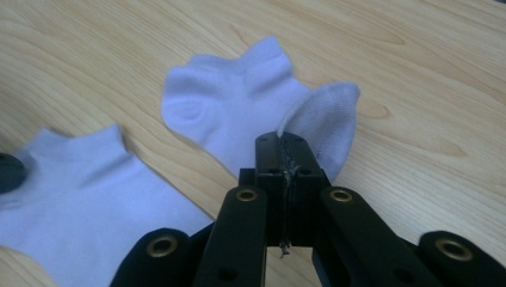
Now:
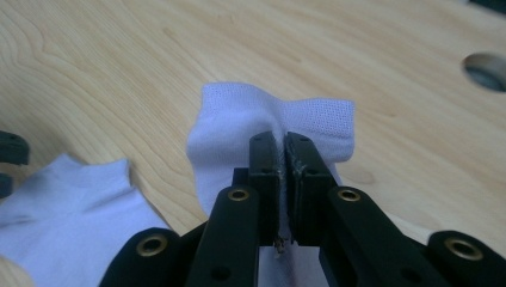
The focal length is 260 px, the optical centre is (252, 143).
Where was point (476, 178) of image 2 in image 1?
[497, 98]
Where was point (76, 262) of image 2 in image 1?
[83, 239]
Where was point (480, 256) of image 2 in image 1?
on the gripper
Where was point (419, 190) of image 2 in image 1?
[438, 118]
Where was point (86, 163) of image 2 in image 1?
[71, 135]
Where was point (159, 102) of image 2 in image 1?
[142, 59]
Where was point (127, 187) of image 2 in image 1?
[122, 154]
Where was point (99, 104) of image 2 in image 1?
[74, 70]
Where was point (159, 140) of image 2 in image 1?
[149, 100]
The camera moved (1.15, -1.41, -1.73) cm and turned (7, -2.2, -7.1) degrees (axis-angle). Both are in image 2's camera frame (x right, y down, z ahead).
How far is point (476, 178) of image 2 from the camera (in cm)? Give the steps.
In image 1: (497, 98)
Lens distortion: small
With the camera's turn undone = (497, 98) rotated by (-7, 2.2, 7.1) degrees = (517, 161)
Parallax in x = 517 − 476 = 41 px
Pixels from centre = 517 − 252 = 265 px
Depth = (focal length × move right − pixels from centre × move ahead) ÷ parallax = (260 × 1.15 − 265 × (-1.73)) ÷ 41 = (299 − (-458.45)) ÷ 41 = 757.45 ÷ 41 = 18.5 cm
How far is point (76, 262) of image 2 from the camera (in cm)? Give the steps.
In image 1: (83, 239)
Lens distortion: small
With the camera's turn undone = (83, 239) rotated by (-7, 2.2, 7.1) degrees = (76, 252)
Parallax in y = 252 − 262 = -10 px
Pixels from centre = 252 − 143 = 109 px
Depth = (focal length × move down − pixels from centre × move ahead) ÷ parallax = (260 × (-1.41) − 109 × (-1.73)) ÷ (-10) = (-366.6 − (-188.57)) ÷ (-10) = -178.03 ÷ (-10) = 17.8 cm
